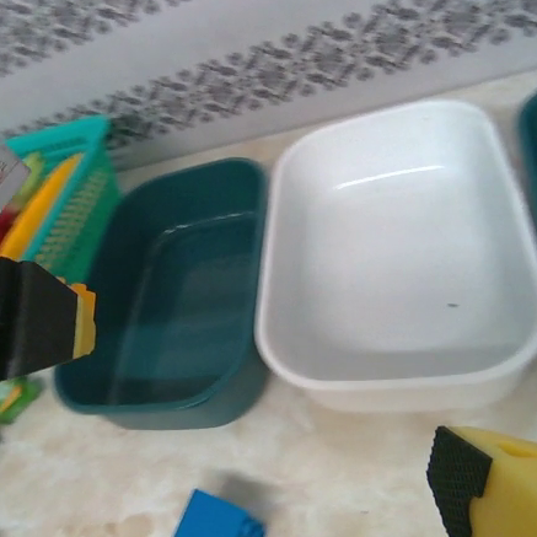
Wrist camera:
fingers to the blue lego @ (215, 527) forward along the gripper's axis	11.9 centimeters
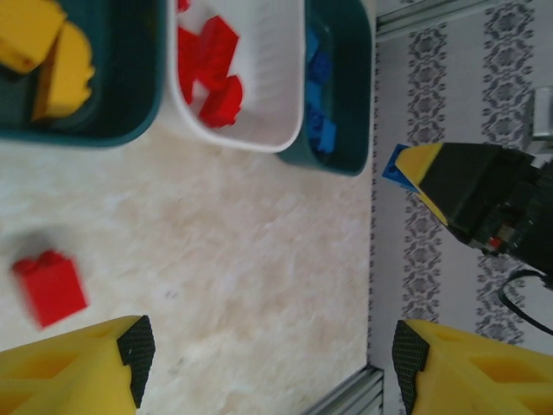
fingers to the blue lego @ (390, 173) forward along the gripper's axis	19.7 centimeters
